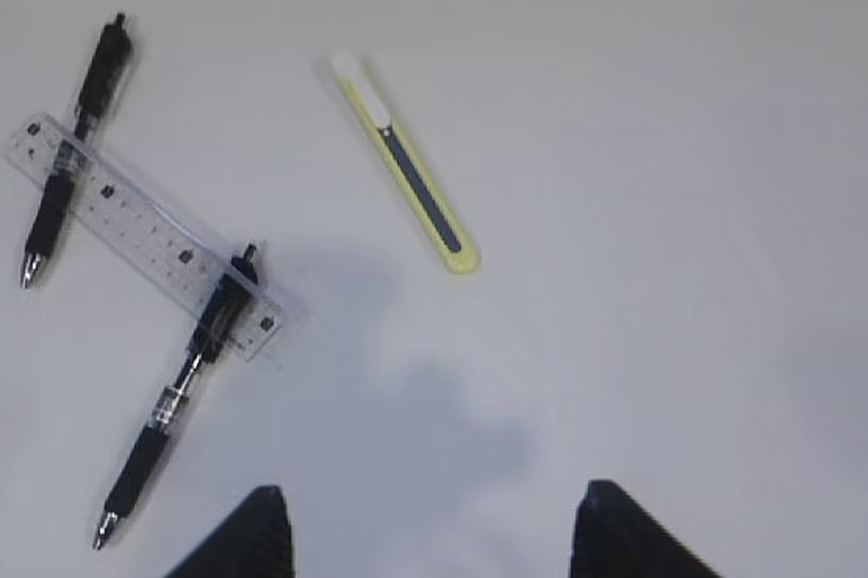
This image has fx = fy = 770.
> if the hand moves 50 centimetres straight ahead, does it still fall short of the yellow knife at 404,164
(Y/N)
N
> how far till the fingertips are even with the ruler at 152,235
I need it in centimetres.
24.5 centimetres in the pointing direction.
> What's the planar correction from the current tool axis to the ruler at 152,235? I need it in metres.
Go 0.121 metres to the left and 0.026 metres down.
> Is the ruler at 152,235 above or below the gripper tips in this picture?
In the picture, the ruler at 152,235 is above the gripper tips.
